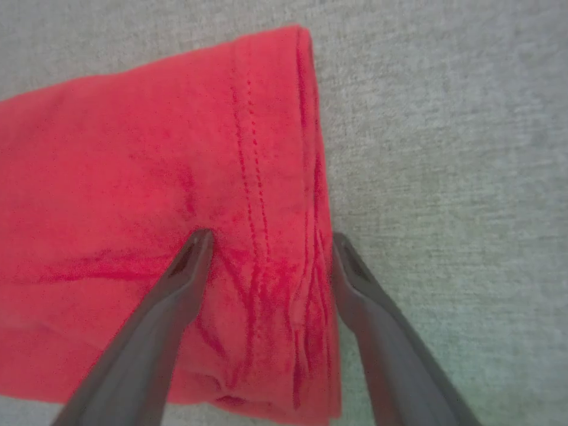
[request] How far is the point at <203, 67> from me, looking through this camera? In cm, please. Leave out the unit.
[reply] 9.1
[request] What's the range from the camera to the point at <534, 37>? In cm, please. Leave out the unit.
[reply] 8.0
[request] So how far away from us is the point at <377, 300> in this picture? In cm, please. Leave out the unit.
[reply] 7.5
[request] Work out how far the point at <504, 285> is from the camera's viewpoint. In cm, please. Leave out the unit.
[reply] 8.3
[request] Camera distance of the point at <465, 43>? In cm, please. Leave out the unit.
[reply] 8.3
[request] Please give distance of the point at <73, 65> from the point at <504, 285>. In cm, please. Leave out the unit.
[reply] 16.9
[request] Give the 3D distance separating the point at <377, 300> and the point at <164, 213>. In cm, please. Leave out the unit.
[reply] 7.2
